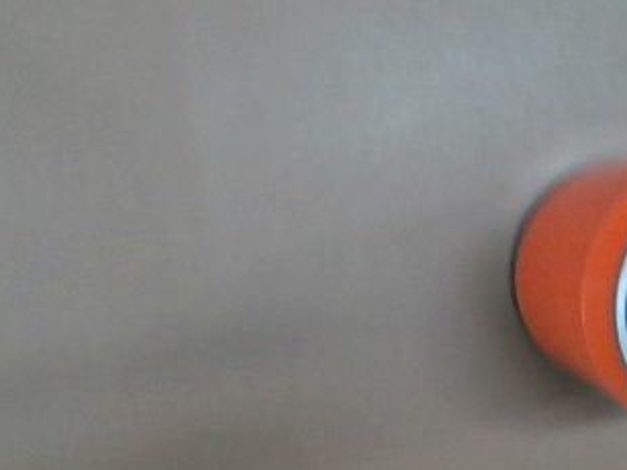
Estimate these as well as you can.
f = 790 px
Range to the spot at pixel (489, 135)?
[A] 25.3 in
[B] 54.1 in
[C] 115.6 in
A
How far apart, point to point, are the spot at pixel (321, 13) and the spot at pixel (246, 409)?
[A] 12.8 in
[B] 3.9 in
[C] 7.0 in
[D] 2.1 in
A
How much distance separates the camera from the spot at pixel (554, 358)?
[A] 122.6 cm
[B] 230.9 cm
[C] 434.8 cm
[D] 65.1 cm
D
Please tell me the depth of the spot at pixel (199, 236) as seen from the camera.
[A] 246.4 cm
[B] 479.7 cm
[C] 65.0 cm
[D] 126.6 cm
C
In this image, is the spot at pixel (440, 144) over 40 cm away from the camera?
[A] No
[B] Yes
B
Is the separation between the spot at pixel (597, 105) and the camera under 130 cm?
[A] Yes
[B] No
A
